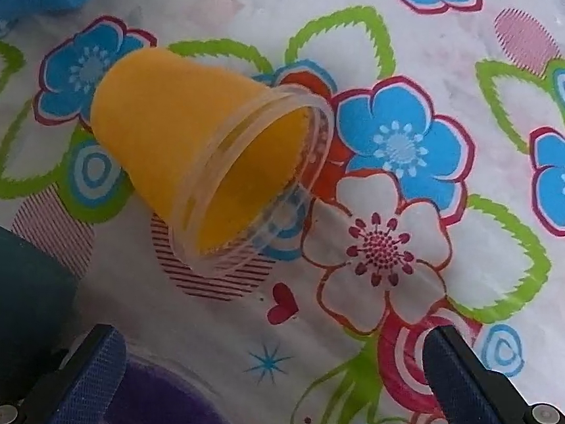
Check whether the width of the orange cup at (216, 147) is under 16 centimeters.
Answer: Yes.
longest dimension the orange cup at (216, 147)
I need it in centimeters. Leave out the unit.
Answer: 9.4
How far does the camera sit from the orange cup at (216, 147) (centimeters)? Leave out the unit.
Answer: 11.7
